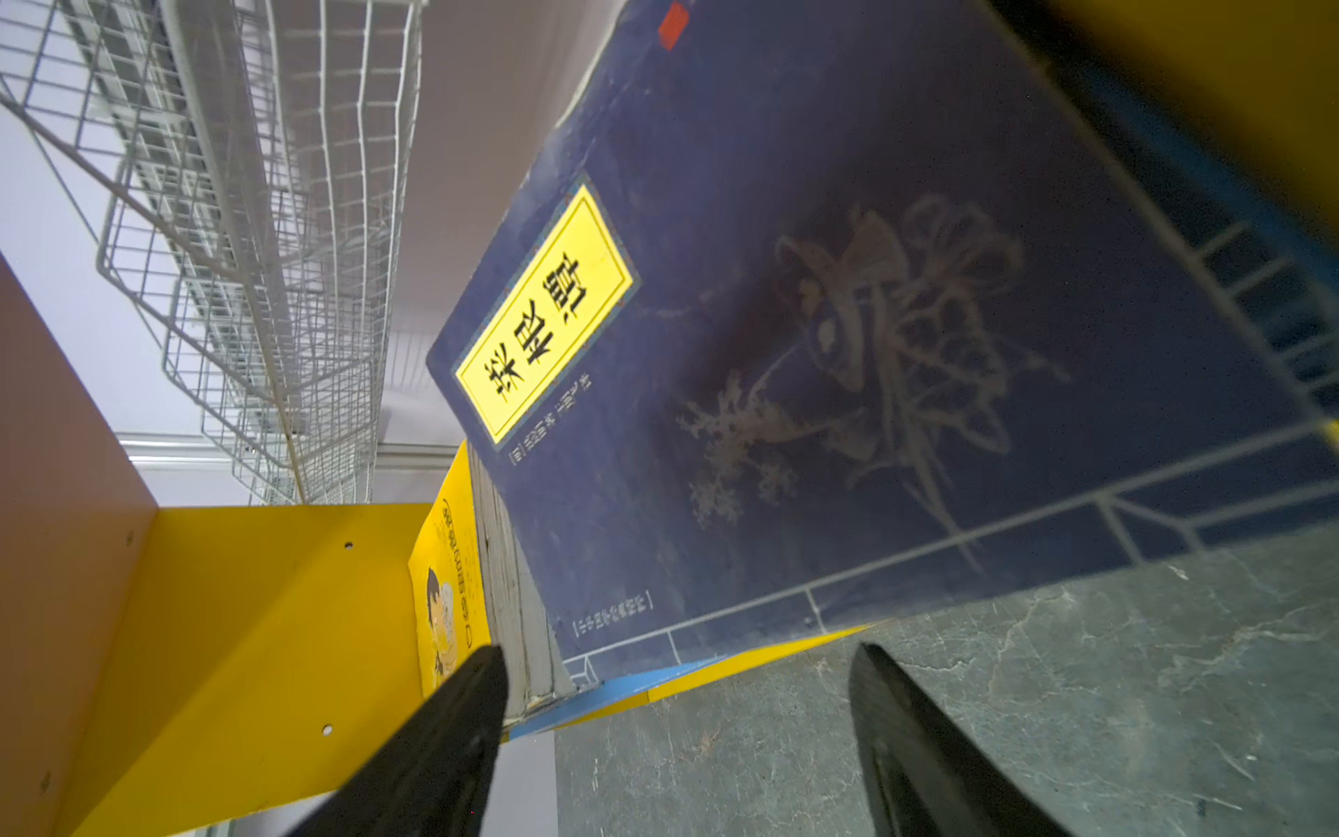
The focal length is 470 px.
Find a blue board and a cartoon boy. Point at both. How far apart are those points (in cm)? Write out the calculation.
Blue board: at (918, 390), depth ≈ 7.7 cm
Cartoon boy: at (439, 591), depth ≈ 34.8 cm
Gap across the image ≈ 25.2 cm
Depth gap = 34.8 - 7.7 = 27.1 cm
Straight-line distance = √(gap across the image² + depth gap²) = √(25.2² + 27.1²) = 37.0 cm
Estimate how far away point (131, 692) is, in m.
0.309
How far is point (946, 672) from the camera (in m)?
0.242
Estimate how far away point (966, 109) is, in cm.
6.8
